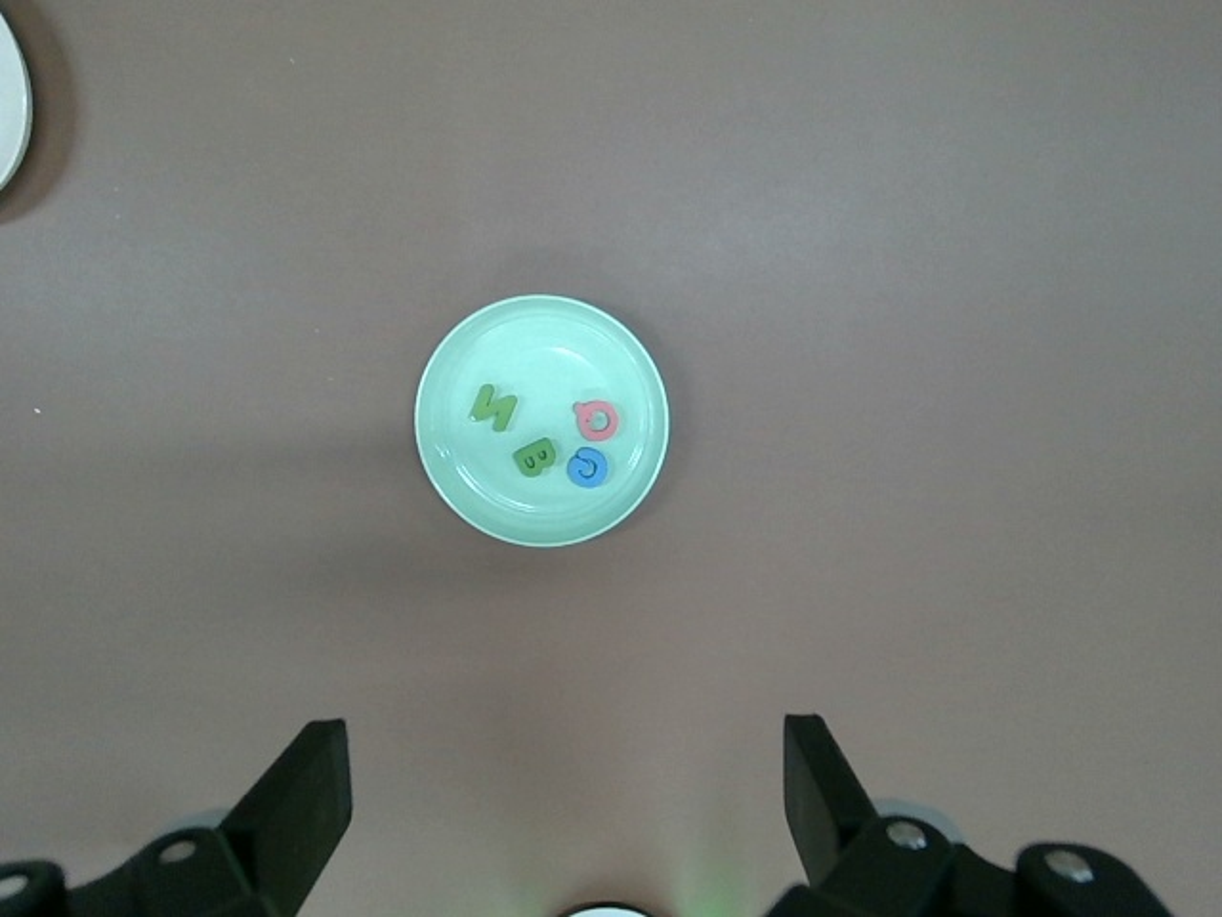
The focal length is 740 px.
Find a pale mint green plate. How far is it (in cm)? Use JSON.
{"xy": [526, 356], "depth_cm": 58.8}
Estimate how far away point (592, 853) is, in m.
0.676
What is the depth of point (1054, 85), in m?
0.547
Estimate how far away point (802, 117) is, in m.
0.555
